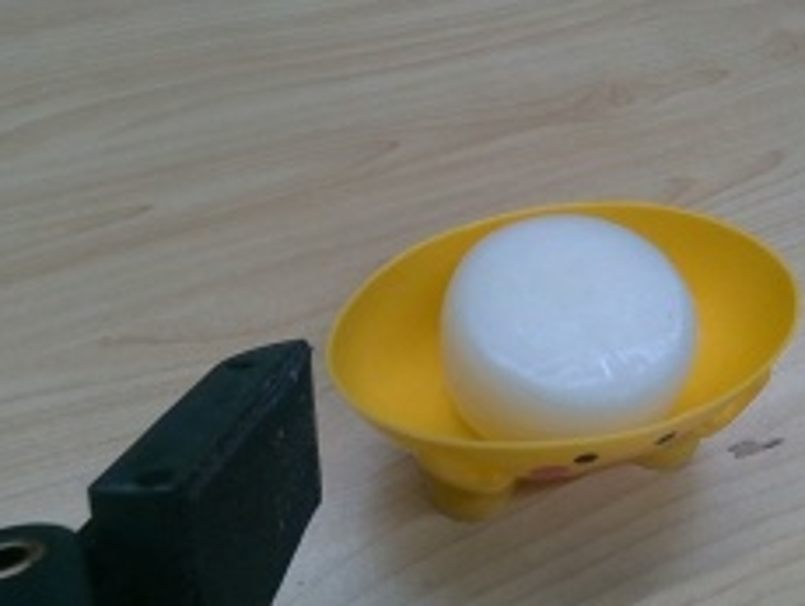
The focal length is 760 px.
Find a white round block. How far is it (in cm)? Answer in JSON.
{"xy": [568, 320], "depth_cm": 18.5}
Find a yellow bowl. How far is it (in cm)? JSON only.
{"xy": [743, 303], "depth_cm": 21.9}
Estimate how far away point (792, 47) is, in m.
0.373
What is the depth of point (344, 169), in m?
0.301
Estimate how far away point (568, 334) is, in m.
0.182
